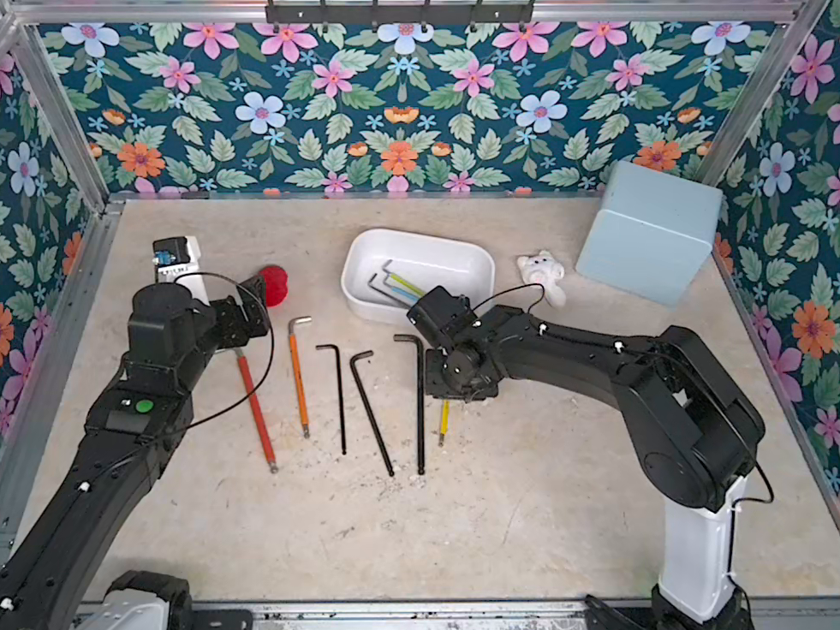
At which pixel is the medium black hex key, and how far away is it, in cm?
(369, 407), 95.1 cm
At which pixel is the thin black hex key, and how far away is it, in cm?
(318, 346), 101.6 cm
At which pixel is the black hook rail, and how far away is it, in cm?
(373, 14), 94.5 cm
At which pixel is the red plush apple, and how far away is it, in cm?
(273, 276), 109.2 cm
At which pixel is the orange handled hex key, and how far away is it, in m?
(301, 318), 1.046 m
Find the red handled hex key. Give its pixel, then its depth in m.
(273, 466), 0.893 m
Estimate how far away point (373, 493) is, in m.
0.871
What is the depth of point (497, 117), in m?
1.132
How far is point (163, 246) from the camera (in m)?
0.692
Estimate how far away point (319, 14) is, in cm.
93.8
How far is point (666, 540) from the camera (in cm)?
61.3
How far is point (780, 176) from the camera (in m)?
1.030
